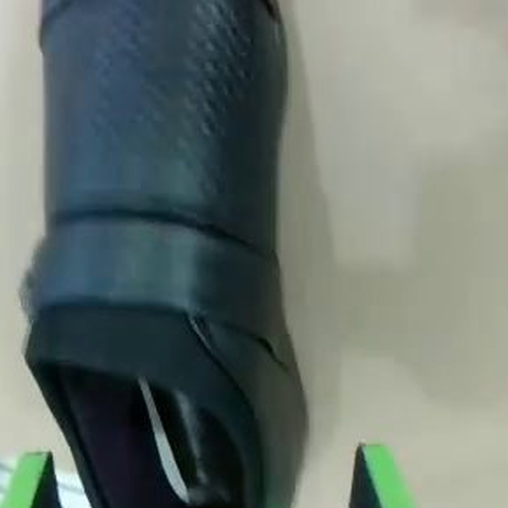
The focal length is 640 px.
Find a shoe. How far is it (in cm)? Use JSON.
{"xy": [159, 355], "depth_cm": 15.8}
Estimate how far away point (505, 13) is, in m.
0.178
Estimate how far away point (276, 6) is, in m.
0.194
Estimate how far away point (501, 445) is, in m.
0.238
